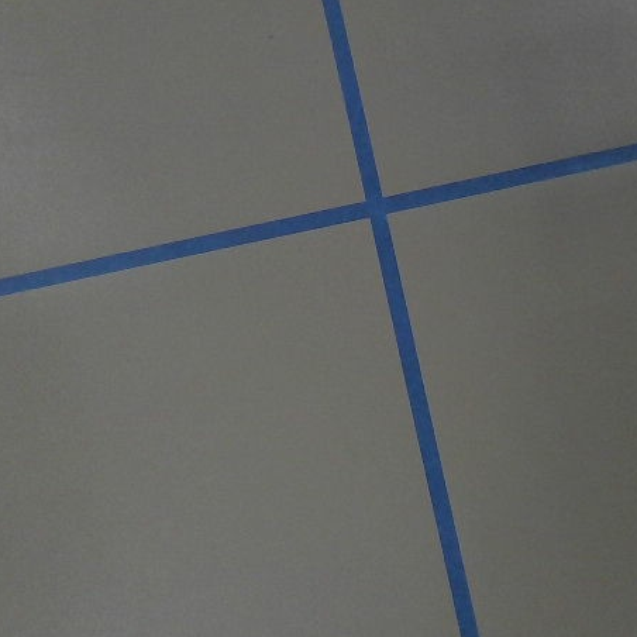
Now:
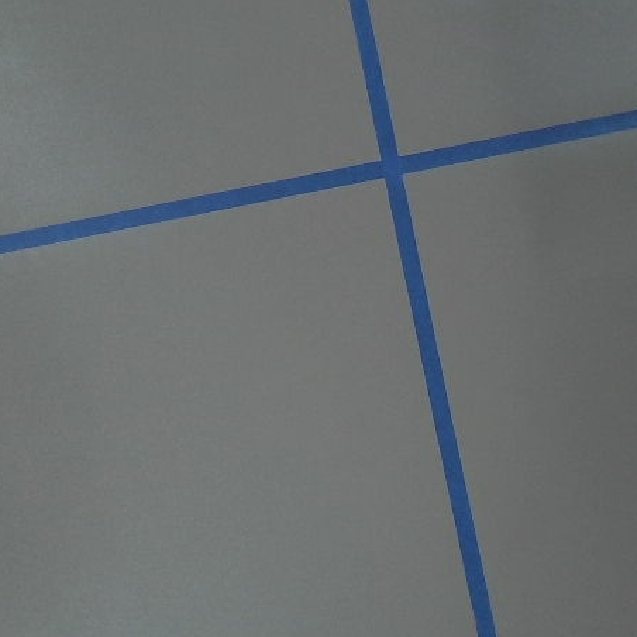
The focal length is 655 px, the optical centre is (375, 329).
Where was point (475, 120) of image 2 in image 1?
[456, 161]
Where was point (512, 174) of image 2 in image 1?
[492, 212]
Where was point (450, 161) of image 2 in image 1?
[432, 200]
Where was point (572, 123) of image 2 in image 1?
[550, 162]
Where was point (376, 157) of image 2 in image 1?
[361, 198]
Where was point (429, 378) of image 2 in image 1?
[415, 410]
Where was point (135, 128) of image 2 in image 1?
[130, 174]
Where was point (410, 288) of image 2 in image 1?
[396, 323]
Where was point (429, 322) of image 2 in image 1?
[414, 356]
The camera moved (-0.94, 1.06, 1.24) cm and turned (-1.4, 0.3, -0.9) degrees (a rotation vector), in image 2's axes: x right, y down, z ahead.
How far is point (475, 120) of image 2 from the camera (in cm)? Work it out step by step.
In image 1: (456, 161)
Lens distortion: small
With the camera's turn undone = (456, 161) rotated by (1.4, -0.3, 0.9) degrees = (456, 145)
Shift in y = 145 - 120 = 25 px
Pixels from centre = 145 - 329 = -184 px
Depth = (focal length * move down - pixels from centre * move ahead) / shift = (655 * 1.06 - (-184) * 1.24) / 25 = (694.3 - (-228.16)) / 25 = 922.46 / 25 = 36.9 cm
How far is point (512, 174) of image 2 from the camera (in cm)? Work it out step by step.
In image 1: (492, 212)
Lens distortion: small
With the camera's turn undone = (492, 212) rotated by (1.4, -0.3, 0.9) degrees = (491, 197)
Shift in y = 197 - 174 = 23 px
Pixels from centre = 197 - 329 = -132 px
Depth = (focal length * move down - pixels from centre * move ahead) / shift = (655 * 1.06 - (-132) * 1.24) / 23 = (694.3 - (-163.68)) / 23 = 857.98 / 23 = 37.3 cm
